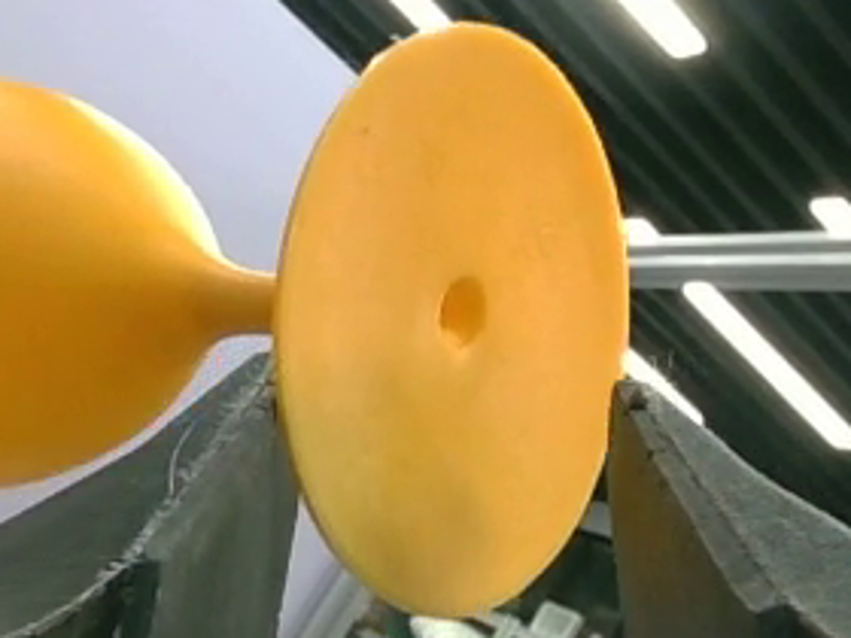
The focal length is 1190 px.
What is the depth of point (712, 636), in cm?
8.9
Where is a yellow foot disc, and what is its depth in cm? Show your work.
Location: (451, 308)
Edge pixels: (451, 28), (451, 615)
Apparent size = 615 − 28 = 587 px
Actual size ≈ 7.0 cm
Distance = focal length × actual size ÷ apparent size = 1190 × 7.0 ÷ 587 = 14.2 cm
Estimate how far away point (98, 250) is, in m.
0.190
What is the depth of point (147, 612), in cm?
8.3
